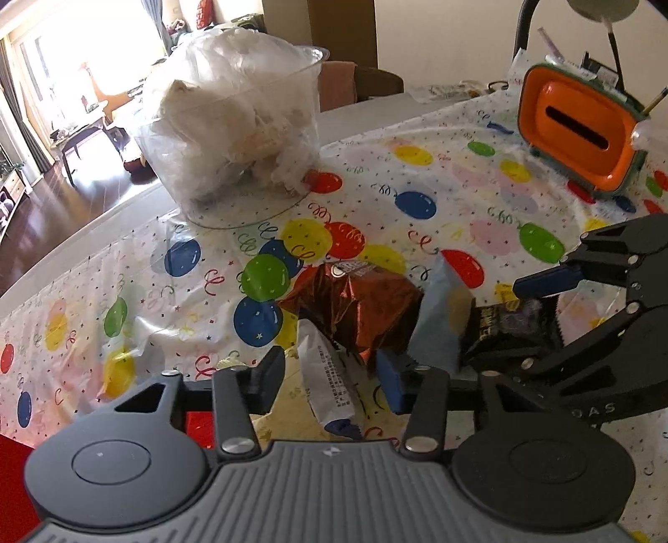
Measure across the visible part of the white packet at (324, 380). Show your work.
Physical span ≈ 1.9 cm
Endpoints: (304, 387), (340, 375)
Span in the image = √((340 - 304)² + (387 - 375)²) = 38 px
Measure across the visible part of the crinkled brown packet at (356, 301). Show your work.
Physical span ≈ 7.1 cm
Endpoints: (314, 273), (410, 336)
Span in the image = √((410 - 314)² + (336 - 273)²) = 115 px
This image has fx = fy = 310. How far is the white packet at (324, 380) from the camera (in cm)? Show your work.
Depth = focal length × physical span / span in the image = 310 × 1.9 / 38 = 15.5 cm
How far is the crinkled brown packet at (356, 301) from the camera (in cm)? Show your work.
Depth = focal length × physical span / span in the image = 310 × 7.1 / 115 = 19.1 cm
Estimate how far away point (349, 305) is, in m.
0.181
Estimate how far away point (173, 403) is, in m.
0.074
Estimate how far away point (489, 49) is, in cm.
55.0
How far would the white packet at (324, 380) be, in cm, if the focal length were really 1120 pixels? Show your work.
Depth = focal length × physical span / span in the image = 1120 × 1.9 / 38 = 56.0 cm
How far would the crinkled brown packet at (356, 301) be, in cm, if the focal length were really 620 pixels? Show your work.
Depth = focal length × physical span / span in the image = 620 × 7.1 / 115 = 38.3 cm
